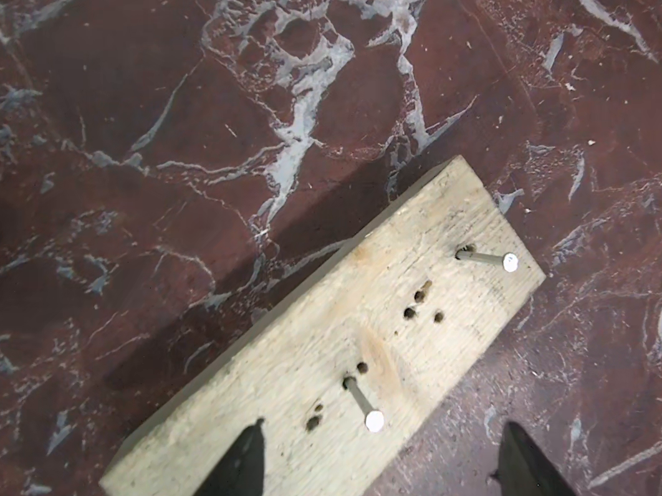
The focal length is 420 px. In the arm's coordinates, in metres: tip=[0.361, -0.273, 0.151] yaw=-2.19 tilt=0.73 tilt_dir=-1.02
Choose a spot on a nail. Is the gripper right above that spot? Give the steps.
Nail: pixel (508, 260)
Going straight down, the gripper lands at: (309, 367)
Error right in the picture ≈ 0.085 m
Error up in the picture ≈ 0.044 m
Picture right, in the arm's axes = (cos(yaw), sin(yaw)) = (cos(-2.19), sin(-2.19)) = (-0.580, -0.814)
Picture up, in the arm's axes = (-sin(yaw), cos(yaw)) = (0.814, -0.580)
Move = error right · picture right + error up · picture up = 0.085 · (-0.580, -0.814) + 0.044 · (0.814, -0.580) = (-0.013, -0.095) m
New position = tip + move = (0.361, -0.273) + (-0.013, -0.095) = (0.348, -0.368) m
Length of the move = √((-0.013)² + (-0.095)²) = 0.096 m
Lined up (within 0.02 m)? 0.096 ≥ 0.02, so no
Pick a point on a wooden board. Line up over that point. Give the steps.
Wooden board: pixel (338, 324)
Going straight down, the gripper lands at: (309, 367)
Error right in the picture ≈ 0.012 m
Error up in the picture ≈ 0.017 m
Picture right, in the arm's axes = (cos(yaw), sin(yaw)) = (cos(-2.19), sin(-2.19)) = (-0.580, -0.814)
Picture up, in the arm's axes = (-sin(yaw), cos(yaw)) = (0.814, -0.580)
Move = error right · picture right + error up · picture up = 0.012 · (-0.580, -0.814) + 0.017 · (0.814, -0.580) = (0.007, -0.020) m
New position = tip + move = (0.361, -0.273) + (0.007, -0.020) = (0.368, -0.293) m
Length of the move = √(0.007² + (-0.020)²) = 0.021 m
Already lined up (within 0.02 m)? 0.021 ≥ 0.02, so no
